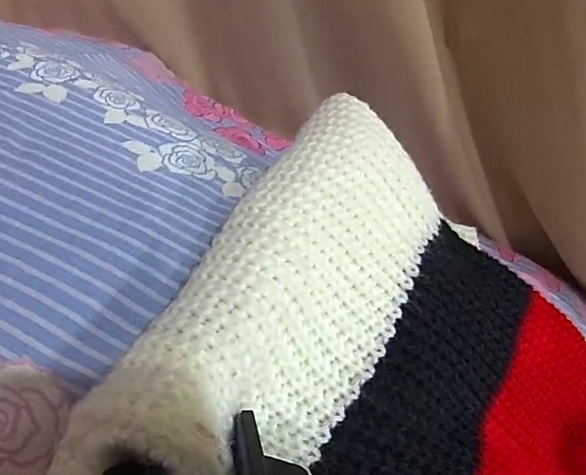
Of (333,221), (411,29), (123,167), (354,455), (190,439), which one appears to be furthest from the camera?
(411,29)

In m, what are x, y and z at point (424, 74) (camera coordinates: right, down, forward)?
(0.089, -0.108, 0.287)

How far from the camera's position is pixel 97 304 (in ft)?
0.433

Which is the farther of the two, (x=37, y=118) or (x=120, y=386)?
(x=37, y=118)

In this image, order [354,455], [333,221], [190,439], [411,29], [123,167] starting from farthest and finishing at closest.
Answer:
[411,29], [123,167], [333,221], [354,455], [190,439]

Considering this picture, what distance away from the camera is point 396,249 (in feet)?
0.518

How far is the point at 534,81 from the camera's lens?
0.252 metres

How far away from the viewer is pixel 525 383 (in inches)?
6.08

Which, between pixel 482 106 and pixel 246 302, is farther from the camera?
pixel 482 106

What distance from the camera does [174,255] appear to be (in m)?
0.159

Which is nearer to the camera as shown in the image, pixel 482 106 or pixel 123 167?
pixel 123 167

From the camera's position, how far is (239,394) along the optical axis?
0.341ft

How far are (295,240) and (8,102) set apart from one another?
0.139 metres

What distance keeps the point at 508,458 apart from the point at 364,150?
117mm

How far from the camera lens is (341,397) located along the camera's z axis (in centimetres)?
12.3

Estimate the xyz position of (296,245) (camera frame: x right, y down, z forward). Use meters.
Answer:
(0.001, 0.002, 0.135)

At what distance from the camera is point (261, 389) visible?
0.359 ft

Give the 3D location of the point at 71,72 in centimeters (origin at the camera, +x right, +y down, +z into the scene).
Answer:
(-10.8, -8.9, 21.0)

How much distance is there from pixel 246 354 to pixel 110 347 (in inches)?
1.83

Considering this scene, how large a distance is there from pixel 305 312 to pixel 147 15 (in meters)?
0.278

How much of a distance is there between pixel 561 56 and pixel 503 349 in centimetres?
18.5

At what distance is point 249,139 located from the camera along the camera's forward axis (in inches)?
11.82

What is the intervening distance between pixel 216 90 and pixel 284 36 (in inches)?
2.77
